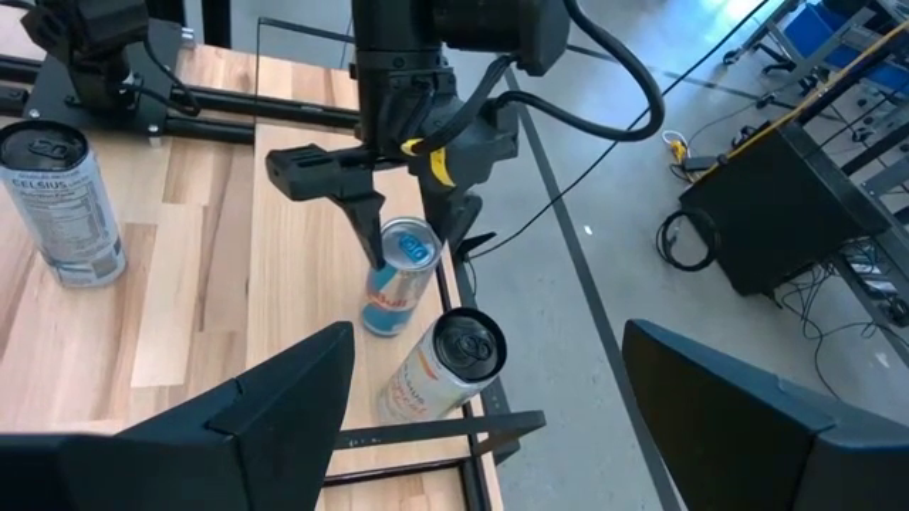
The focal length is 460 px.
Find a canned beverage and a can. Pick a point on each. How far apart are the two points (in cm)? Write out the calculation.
Canned beverage: pixel (49, 163), depth ≈ 32.2 cm
Can: pixel (452, 364), depth ≈ 30.3 cm
Difference in the image plane ≈ 31.6 cm
Depth difference = 32.2 - 30.3 = 1.9 cm
Straight-line distance = √(difference in the image plane² + depth difference²) = √(31.6² + 1.9²) = 31.7 cm
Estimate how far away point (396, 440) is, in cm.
28.3
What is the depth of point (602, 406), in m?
1.571
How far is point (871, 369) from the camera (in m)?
2.230
